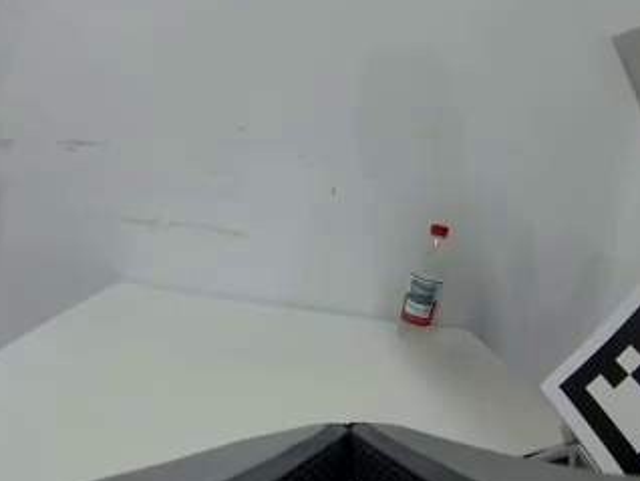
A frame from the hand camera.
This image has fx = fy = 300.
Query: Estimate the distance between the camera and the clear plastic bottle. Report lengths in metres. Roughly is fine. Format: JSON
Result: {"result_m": 0.57}
